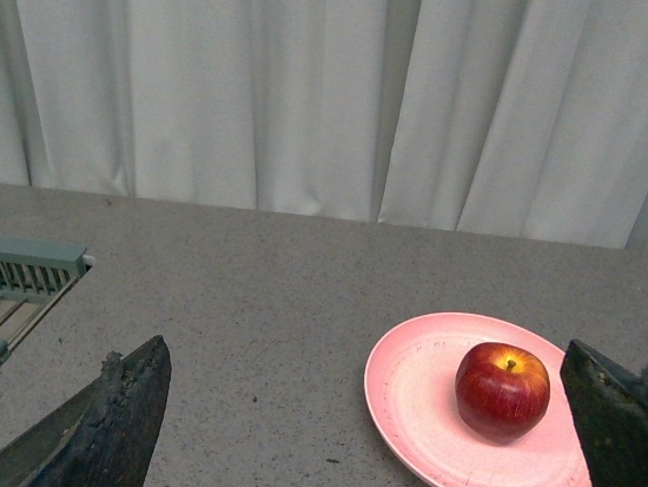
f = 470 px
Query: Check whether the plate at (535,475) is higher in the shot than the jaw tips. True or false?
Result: False.
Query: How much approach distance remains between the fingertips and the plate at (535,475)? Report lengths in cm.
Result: 17.2 centimeters or so.
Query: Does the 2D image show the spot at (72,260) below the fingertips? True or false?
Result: False.
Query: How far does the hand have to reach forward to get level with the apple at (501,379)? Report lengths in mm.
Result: About 209 millimeters, forward only.
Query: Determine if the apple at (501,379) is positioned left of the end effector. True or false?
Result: false
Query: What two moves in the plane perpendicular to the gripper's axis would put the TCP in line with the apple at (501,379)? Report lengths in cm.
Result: You'd move 14.0 centimeters right and 20.5 centimeters down.
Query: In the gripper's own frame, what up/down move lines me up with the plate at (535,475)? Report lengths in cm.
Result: Move the gripper 27.9 centimeters down.
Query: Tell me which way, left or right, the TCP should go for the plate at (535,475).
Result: For the plate at (535,475), it's right.
